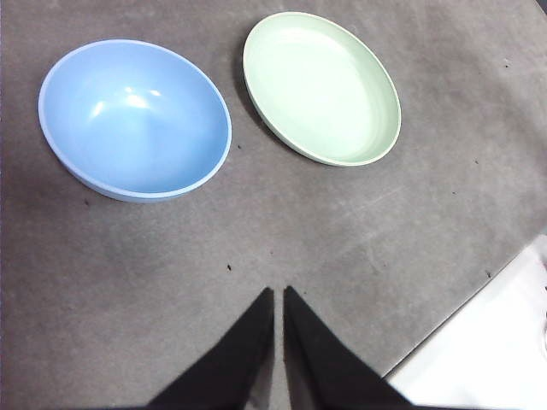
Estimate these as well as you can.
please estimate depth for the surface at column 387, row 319 Approximately 38.3cm.
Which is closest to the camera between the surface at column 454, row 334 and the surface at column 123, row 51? The surface at column 123, row 51.
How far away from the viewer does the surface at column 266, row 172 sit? Approximately 38.7cm.
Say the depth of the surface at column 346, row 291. Approximately 37.5cm.
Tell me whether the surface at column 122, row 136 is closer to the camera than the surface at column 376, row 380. No.
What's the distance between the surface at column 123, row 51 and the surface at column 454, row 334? Approximately 41.4cm.
